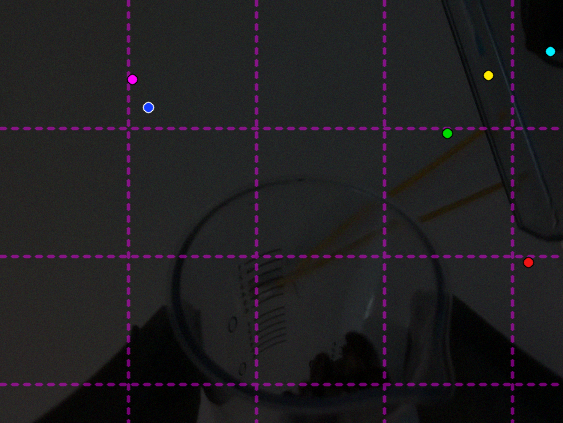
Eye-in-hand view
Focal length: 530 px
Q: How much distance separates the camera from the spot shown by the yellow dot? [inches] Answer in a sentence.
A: The spot shown by the yellow dot sits 7.3 inches from the camera.
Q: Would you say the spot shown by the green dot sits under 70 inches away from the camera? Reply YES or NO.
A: YES
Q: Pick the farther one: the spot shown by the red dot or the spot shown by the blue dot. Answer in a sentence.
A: Of the pair the spot shown by the red dot and the spot shown by the blue dot, the one farther out is the spot shown by the red dot.
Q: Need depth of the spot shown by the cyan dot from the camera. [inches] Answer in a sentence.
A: The distance from the camera to the spot shown by the cyan dot is 6.2 inches.
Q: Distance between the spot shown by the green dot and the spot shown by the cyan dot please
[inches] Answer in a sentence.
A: The distance from the spot shown by the green dot to the spot shown by the cyan dot is 29.7 inches.
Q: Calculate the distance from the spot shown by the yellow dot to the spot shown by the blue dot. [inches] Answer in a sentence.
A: The vector from the spot shown by the yellow dot to the spot shown by the blue dot has a length of 24.2 inches.
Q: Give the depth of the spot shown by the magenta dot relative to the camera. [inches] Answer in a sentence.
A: From where the picture was taken, the spot shown by the magenta dot is about 28.5 inches away.
